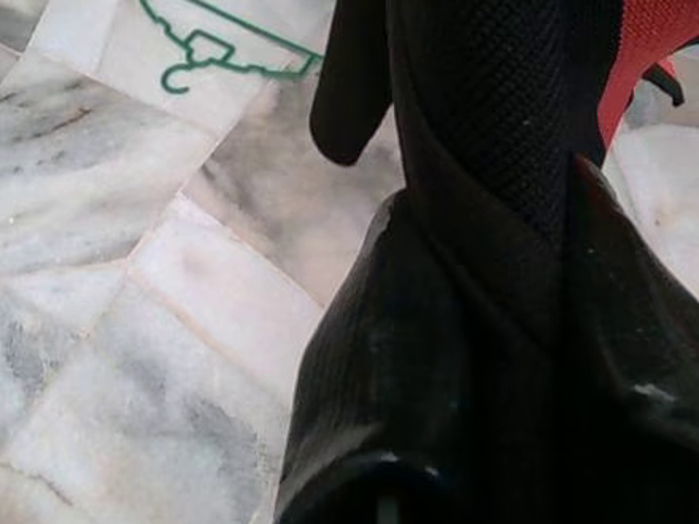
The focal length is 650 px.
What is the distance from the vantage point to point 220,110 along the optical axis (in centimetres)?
94.4

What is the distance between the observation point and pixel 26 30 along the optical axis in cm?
102.7

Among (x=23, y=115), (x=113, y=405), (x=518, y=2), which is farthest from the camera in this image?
(x=23, y=115)

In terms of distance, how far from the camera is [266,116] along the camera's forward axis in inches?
36.85

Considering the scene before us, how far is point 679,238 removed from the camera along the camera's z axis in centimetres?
82.7

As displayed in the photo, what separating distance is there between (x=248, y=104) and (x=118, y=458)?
19.97 inches

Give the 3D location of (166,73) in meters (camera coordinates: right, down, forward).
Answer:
(-0.277, -0.287, 0.978)

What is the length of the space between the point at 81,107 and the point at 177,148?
0.550 feet

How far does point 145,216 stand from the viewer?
0.88 meters

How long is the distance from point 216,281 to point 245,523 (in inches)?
11.40

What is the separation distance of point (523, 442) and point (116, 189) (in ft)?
2.98

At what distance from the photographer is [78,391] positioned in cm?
78.7

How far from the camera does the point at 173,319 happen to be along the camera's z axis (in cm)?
81.7

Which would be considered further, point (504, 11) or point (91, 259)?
point (91, 259)

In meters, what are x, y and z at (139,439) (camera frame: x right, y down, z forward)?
(-0.240, 0.202, 0.760)

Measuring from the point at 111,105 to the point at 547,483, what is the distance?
1001 millimetres

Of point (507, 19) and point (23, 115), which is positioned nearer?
point (507, 19)

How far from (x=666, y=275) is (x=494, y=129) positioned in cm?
2.2

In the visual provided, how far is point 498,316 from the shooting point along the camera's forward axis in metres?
0.06

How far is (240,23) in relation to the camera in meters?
1.02

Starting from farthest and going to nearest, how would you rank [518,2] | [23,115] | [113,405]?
[23,115] > [113,405] > [518,2]

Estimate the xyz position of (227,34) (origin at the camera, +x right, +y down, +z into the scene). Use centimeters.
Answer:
(-19.1, -36.0, 100.7)

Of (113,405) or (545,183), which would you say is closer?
(545,183)
